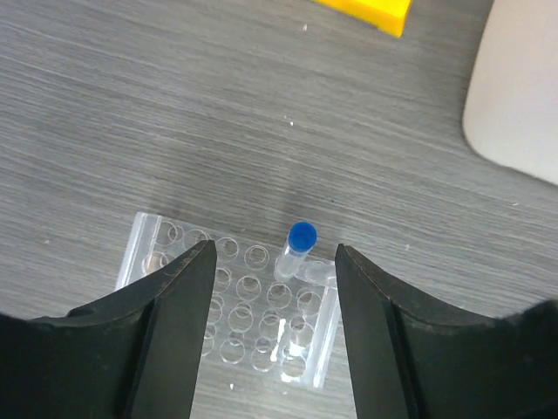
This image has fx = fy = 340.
Prompt: How far forward until the jaws are level with the blue-capped test tube at x=302, y=235? A rough figure will do.
Response: 0.01 meters.

Prompt: Do you need to move left to be aligned with the blue-capped test tube at x=302, y=235? Reply YES or NO.
Response: NO.

